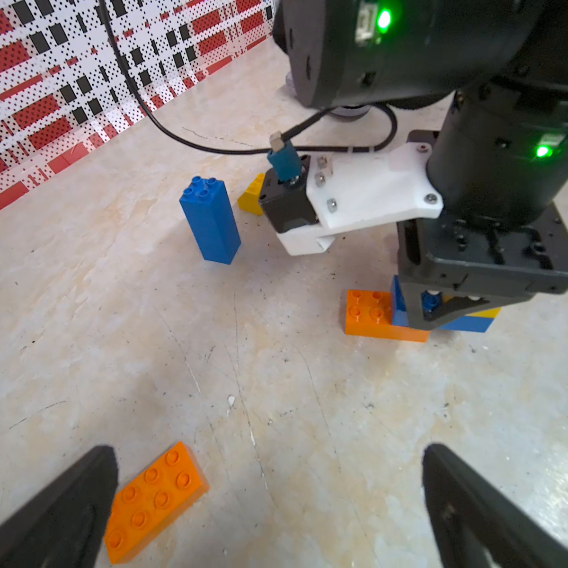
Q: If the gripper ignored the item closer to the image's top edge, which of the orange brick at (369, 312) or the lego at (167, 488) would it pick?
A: The lego.
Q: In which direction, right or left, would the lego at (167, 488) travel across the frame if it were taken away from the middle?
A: Left.
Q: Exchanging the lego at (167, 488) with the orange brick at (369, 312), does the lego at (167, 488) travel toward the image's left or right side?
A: Right.
